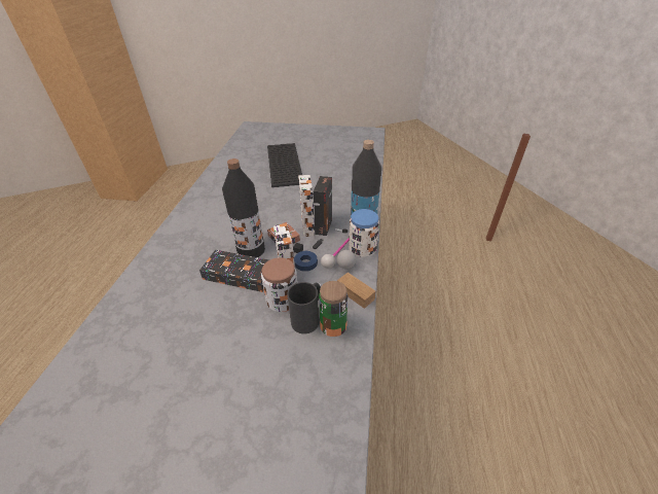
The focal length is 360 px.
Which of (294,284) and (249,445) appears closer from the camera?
(249,445)

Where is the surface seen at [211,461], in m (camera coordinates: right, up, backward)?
(-0.225, -0.410, -0.689)

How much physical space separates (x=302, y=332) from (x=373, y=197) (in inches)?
18.18

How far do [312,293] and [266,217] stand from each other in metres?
0.47

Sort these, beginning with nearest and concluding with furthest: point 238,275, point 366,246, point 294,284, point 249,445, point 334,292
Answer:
1. point 249,445
2. point 334,292
3. point 294,284
4. point 238,275
5. point 366,246

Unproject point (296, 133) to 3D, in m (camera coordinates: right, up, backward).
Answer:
(-0.163, 0.572, -1.816)

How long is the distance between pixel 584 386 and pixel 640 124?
1.62 metres

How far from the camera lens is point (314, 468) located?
67.8 centimetres

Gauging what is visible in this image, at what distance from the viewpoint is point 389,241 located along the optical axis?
2.55 metres

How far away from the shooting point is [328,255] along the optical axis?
1061 mm

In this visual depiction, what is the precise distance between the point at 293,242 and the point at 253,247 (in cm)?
13.8

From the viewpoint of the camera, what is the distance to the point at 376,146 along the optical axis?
169.3cm

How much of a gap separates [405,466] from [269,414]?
3.287 feet

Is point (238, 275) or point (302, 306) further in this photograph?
point (238, 275)

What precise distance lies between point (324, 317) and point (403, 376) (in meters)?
1.10

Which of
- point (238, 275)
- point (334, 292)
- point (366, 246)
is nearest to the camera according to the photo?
point (334, 292)

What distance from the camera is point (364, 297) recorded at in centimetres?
94.8

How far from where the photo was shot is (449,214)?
2779 mm

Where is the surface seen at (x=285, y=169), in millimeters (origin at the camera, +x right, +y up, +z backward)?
(-183, 325, -1511)

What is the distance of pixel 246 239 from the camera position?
1062 mm

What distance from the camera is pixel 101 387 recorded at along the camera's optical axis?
805 millimetres

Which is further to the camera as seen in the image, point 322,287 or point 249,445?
point 322,287

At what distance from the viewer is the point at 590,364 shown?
71.20 inches
